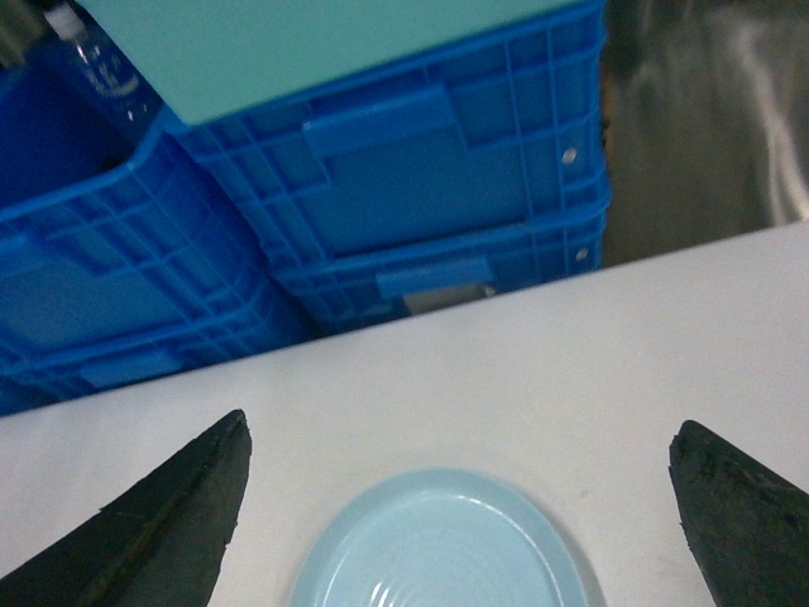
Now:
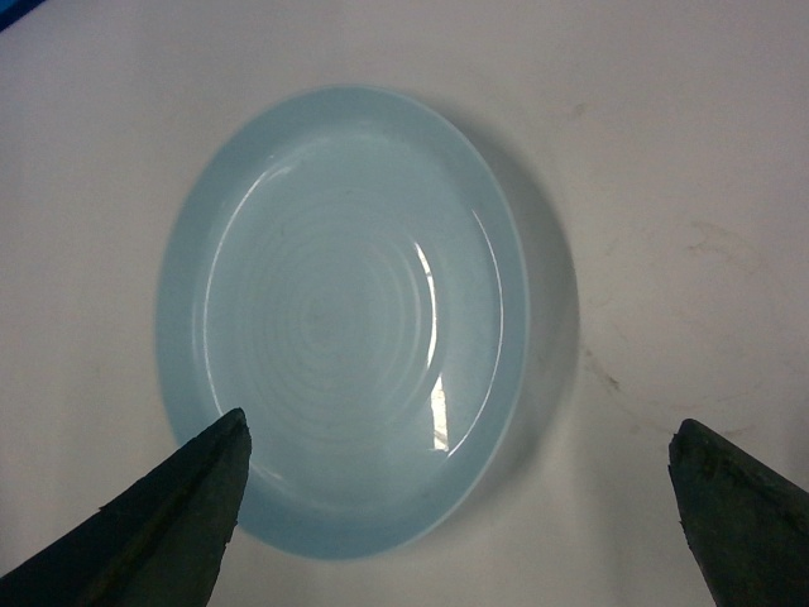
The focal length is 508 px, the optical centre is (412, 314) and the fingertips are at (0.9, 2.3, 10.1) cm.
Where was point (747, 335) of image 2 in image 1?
out of view
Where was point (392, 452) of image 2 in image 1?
out of view
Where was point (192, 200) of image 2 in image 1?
[322, 533]
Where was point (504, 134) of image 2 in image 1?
[544, 501]
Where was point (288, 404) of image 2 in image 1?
out of view
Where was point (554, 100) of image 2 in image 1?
[569, 486]
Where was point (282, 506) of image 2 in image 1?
out of view
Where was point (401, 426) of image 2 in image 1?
out of view
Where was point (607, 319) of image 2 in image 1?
out of view
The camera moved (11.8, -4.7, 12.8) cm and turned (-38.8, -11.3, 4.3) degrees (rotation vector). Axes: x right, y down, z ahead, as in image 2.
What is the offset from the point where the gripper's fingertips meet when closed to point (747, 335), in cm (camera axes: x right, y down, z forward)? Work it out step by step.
In image 1: out of view, so can't triangulate
Depth ≈ 14.2 cm
Right of the camera = (x - centre x) · depth / focal length = (747 - 412) · 14.2 / 508 = 9.4 cm
Down from the camera = (y - centre y) · depth / focal length = (335 - 314) · 14.2 / 508 = 0.6 cm
From the fingertips = (right, down, depth) - fingertips = (9.4, 0.6, 14.2) - (0.9, 2.3, 10.1) = (8.5, -1.7, 4.1) cm
Would the fingertips close on that exact spot? no
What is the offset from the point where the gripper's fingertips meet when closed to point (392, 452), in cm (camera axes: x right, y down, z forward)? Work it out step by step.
In image 1: out of view, so can't triangulate
Depth ≈ 18.9 cm
Right of the camera = (x - centre x) · depth / focal length = (392 - 412) · 18.9 / 508 = -0.7 cm
Down from the camera = (y - centre y) · depth / focal length = (452 - 314) · 18.9 / 508 = 5.1 cm
From the fingertips = (right, down, depth) - fingertips = (-0.7, 5.1, 18.9) - (0.9, 2.3, 10.1) = (-1.6, 2.8, 8.8) cm
Would the fingertips close on that exact spot? no
